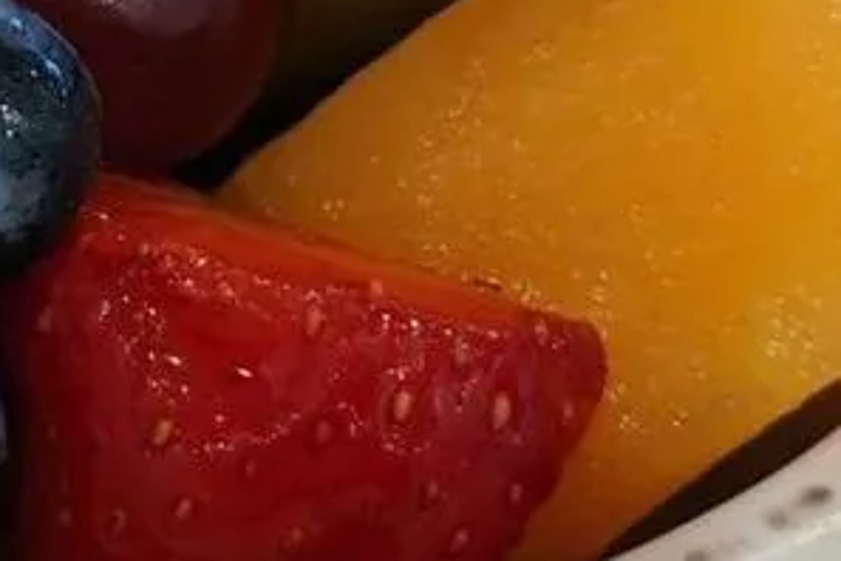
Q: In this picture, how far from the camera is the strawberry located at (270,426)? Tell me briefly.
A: From the lens, the strawberry located at (270,426) is about 16.4 cm away.
